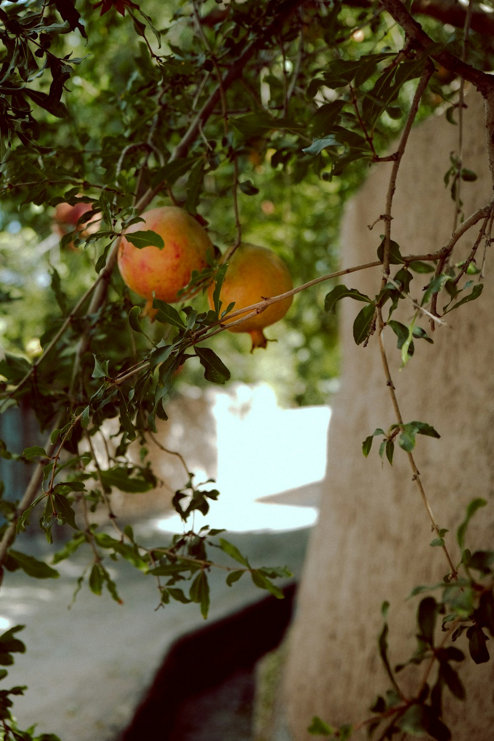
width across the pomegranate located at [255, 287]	8 cm
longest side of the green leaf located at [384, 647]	6 cm
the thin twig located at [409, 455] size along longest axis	21 cm
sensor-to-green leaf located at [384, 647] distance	75 cm
